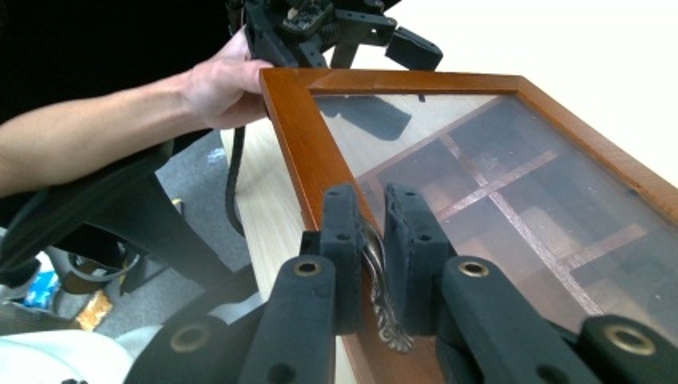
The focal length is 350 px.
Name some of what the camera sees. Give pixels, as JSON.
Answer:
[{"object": "ornate metal handle", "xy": [382, 308]}]

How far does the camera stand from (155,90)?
1.039 ft

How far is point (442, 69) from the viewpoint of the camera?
0.388 meters

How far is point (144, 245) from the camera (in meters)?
0.493

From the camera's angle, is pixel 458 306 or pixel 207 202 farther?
pixel 207 202

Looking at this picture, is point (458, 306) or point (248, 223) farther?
point (248, 223)

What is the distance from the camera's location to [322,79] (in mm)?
214

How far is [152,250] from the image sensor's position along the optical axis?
0.505 meters

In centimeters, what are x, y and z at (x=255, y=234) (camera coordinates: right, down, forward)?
(-9.0, 4.6, 37.4)

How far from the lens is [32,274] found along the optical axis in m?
1.940

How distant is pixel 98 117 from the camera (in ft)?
1.096

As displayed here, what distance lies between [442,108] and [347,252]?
177mm

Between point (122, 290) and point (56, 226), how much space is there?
1.448 metres

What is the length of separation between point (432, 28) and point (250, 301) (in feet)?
1.340

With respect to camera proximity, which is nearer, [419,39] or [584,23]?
[419,39]

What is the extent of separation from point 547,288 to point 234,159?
0.336 meters

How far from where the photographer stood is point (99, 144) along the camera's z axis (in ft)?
1.143

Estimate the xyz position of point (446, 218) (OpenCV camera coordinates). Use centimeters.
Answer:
(5.3, 1.3, 16.9)
